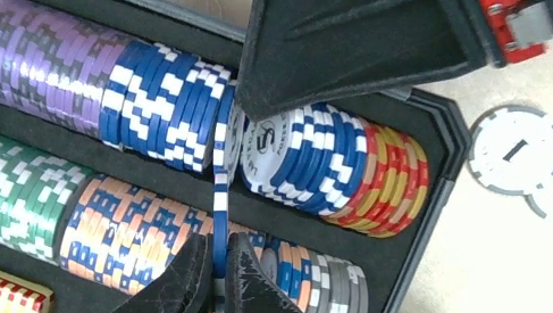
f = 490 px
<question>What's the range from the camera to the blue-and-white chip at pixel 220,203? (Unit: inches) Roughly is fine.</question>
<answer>The camera is 5 in from the blue-and-white chip at pixel 220,203.</answer>
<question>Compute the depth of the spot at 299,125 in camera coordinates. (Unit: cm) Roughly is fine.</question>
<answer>The camera is 17 cm from the spot at 299,125.</answer>
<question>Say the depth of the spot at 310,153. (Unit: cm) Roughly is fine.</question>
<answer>Roughly 17 cm from the viewpoint.</answer>
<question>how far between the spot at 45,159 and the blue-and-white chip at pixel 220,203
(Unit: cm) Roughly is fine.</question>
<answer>Around 9 cm, point to point.</answer>
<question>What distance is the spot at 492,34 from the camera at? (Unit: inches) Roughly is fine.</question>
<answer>The depth is 4 in.</answer>
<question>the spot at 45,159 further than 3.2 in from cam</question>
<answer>Yes.</answer>
